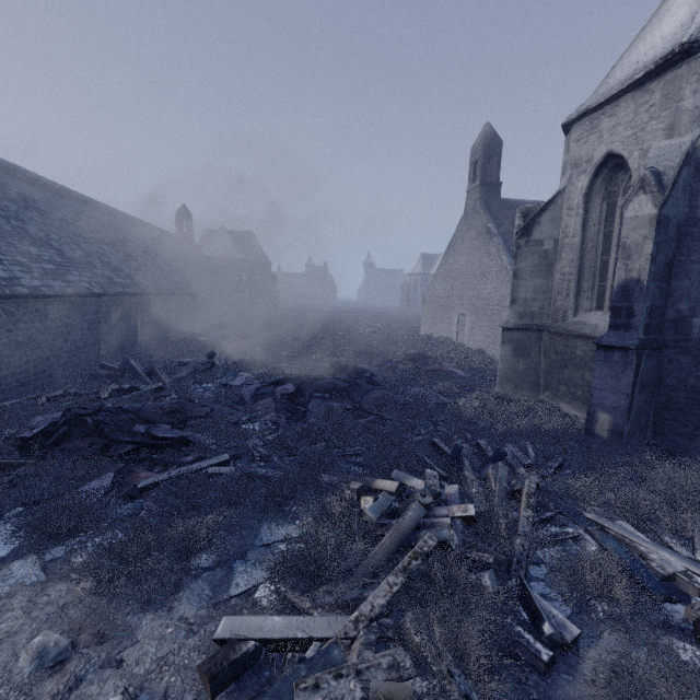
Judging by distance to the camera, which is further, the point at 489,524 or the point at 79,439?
the point at 79,439

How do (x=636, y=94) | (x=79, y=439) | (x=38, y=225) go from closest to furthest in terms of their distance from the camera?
1. (x=79, y=439)
2. (x=636, y=94)
3. (x=38, y=225)

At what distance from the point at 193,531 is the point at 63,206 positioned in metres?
22.7

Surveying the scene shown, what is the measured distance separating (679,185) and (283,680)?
30.0ft

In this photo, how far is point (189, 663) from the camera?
2904 mm

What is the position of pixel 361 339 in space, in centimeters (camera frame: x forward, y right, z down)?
(2170, 71, -64)

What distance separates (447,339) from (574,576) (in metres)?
21.2

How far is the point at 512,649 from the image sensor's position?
3039 mm

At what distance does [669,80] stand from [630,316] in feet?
15.0

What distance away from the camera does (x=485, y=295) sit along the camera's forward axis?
63.1ft

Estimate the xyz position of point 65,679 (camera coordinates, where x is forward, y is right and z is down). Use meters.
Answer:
(2.72, -2.22, 2.57)

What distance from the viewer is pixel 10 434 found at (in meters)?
6.44

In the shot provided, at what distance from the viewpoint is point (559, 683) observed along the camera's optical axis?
9.35ft

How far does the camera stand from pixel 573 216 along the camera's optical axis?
8.76 m

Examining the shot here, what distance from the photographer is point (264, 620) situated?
3.13m

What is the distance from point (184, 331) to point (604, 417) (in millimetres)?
23807

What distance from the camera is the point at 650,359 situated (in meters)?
6.58

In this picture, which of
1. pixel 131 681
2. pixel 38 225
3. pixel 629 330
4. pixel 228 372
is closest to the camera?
pixel 131 681

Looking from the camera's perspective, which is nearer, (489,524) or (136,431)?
(489,524)

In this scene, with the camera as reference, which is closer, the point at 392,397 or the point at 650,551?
the point at 650,551

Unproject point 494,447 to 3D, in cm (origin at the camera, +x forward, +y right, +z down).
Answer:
(672, 278, 188)

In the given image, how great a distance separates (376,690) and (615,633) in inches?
91.5

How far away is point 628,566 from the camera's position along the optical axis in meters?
3.99
